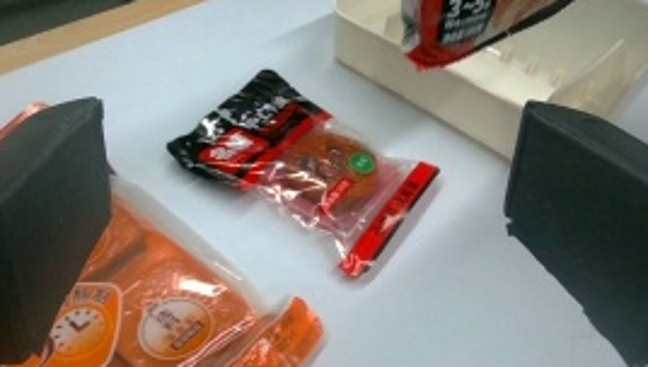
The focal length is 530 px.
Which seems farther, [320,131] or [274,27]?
[274,27]

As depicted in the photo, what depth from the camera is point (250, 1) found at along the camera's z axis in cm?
53.1

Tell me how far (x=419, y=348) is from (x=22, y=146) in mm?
248

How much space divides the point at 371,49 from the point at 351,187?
143mm

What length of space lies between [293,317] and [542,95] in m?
0.31

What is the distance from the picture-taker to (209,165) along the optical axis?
342mm

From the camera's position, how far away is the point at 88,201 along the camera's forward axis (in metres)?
0.09

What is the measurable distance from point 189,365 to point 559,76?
38.8 cm

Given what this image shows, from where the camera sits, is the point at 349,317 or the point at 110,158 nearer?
the point at 349,317

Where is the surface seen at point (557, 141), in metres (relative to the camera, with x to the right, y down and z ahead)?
(0.038, -0.007, 0.089)

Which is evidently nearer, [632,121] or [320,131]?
[320,131]

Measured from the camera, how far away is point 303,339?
269 mm

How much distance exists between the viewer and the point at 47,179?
0.07 meters

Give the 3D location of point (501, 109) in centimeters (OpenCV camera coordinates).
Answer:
(12.0, -5.1, 36.8)

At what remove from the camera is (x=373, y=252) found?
0.31 metres

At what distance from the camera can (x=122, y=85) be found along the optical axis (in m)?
0.41

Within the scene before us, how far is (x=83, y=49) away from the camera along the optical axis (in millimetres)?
436
